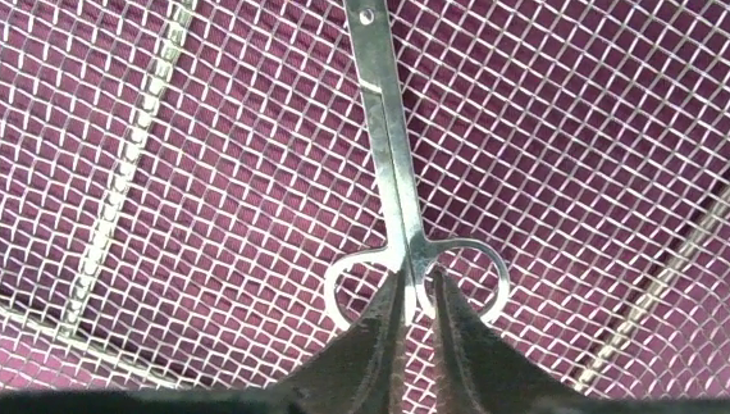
**Question:** Along the viewing direction, how far away is pixel (551, 381)?
A: 111mm B: 77mm C: 54mm
**Answer:** B

**Question:** Is the separation between pixel (527, 0) and the camera under 200mm?
A: Yes B: No
**Answer:** A

**Question:** Please tell me the depth of pixel (90, 324) as seen from the camera.
A: 355mm B: 1255mm C: 668mm D: 189mm
**Answer:** D

**Question:** Taking 300mm as the threshold, is pixel (489, 177) beyond it from the camera?
A: No B: Yes
**Answer:** A

**Question:** depth from camera for pixel (346, 99)
A: 150mm B: 86mm C: 49mm
**Answer:** A

**Question:** How far does pixel (309, 191) lie from the point of view of this shot?
A: 273mm B: 790mm C: 465mm D: 161mm
**Answer:** D

**Question:** Depth reading at pixel (54, 286)?
A: 363mm B: 182mm
**Answer:** B

